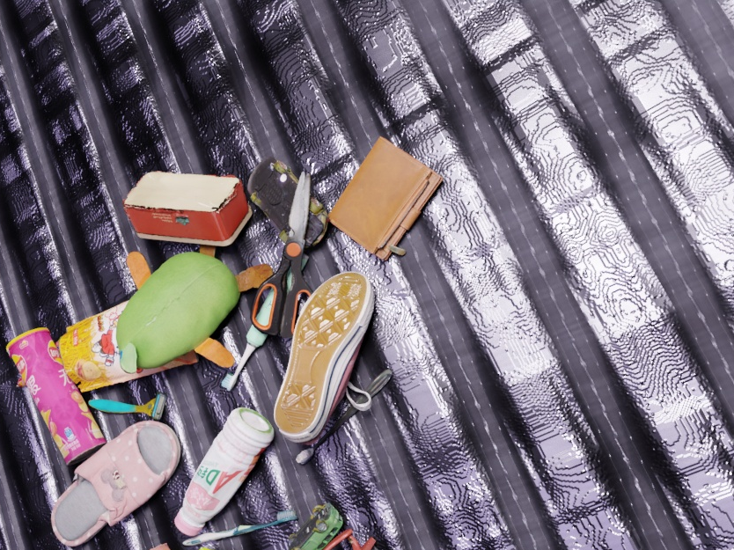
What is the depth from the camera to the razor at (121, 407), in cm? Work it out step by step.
Edge pixels: (89, 406), (166, 398)
Real size across the line of sight ≈ 11.7 cm
Apparent size = √((166 − 89)² + (406 − 398)²) = 77 px
Focal length ≈ 810 px
Distance = focal length × real size / apparent size = 810 × 11.7 / 77 = 123.1 cm
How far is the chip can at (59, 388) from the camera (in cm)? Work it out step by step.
Edge pixels: (20, 334), (85, 458)
Real size across the line of sight ≈ 21.8 cm
Apparent size = √((85 − 20)² + (458 − 334)²) = 140 px
Distance = focal length × real size / apparent size = 810 × 21.8 / 140 = 126.1 cm
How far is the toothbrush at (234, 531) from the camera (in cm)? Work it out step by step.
Edge pixels: (184, 544), (295, 513)
Real size across the line of sight ≈ 16.3 cm
Apparent size = √((295 − 184)² + (544 − 513)²) = 115 px
Distance = focal length × real size / apparent size = 810 × 16.3 / 115 = 114.8 cm
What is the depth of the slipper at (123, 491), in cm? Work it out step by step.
Edge pixels: (54, 533), (176, 434)
Real size across the line of sight ≈ 23.9 cm
Apparent size = √((176 − 54)² + (533 − 434)²) = 157 px
Distance = focal length × real size / apparent size = 810 × 23.9 / 157 = 123.3 cm
